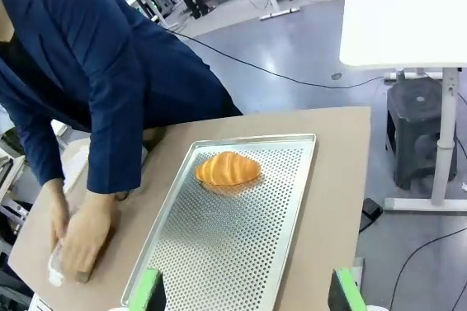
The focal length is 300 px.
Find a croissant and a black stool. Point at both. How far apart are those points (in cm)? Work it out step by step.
Croissant: pixel (225, 168), depth ≈ 55.9 cm
Black stool: pixel (417, 130), depth ≈ 106.3 cm
Difference in the image plane ≈ 75.1 cm
Depth difference = 106.3 − 55.9 = 50.4 cm
Distance = √(difference in the image plane² + depth difference²) = √(75.1² + 50.4²) = 90.4 cm
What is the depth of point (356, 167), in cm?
49.0
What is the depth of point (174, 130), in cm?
79.2
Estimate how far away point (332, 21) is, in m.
2.502
